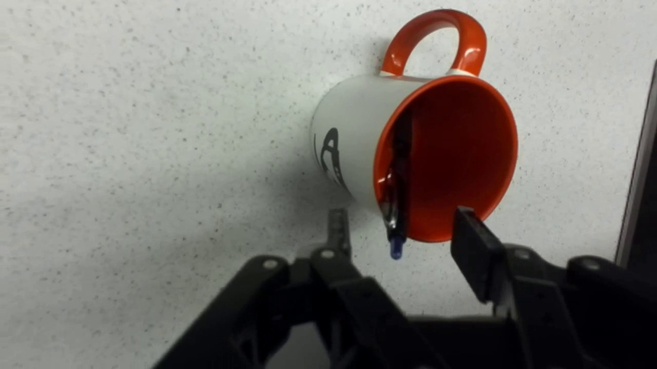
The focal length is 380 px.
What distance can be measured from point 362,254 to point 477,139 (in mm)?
130

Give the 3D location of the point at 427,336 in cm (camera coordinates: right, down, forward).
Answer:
(2.3, 3.6, 9.1)

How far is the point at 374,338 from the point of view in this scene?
0.265 ft

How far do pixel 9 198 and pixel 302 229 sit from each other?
6.73 inches

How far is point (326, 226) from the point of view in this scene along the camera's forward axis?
0.915 ft

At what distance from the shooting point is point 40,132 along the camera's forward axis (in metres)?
0.204

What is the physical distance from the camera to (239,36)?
0.225 m

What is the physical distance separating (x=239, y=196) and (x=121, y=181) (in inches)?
2.73

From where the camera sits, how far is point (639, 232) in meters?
0.400

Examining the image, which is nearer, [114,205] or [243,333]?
[243,333]

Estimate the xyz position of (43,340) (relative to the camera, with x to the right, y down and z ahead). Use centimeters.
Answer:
(-17.7, 9.6, 23.3)

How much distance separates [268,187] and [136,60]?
4.22 inches

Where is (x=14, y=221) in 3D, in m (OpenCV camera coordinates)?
(-0.177, 0.020, 0.211)

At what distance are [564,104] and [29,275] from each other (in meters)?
0.412

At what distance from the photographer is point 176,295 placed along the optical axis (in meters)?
0.254

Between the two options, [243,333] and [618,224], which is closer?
[243,333]

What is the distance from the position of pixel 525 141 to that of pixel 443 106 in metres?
0.140

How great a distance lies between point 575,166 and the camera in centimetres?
35.1

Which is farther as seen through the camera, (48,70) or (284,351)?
(284,351)

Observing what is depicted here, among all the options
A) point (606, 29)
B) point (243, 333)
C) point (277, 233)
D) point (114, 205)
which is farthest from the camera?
point (606, 29)

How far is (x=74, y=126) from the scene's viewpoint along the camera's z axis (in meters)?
0.209

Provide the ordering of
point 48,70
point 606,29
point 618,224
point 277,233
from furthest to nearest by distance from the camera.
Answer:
point 618,224 → point 606,29 → point 277,233 → point 48,70

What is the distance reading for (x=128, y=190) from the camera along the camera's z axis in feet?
0.744
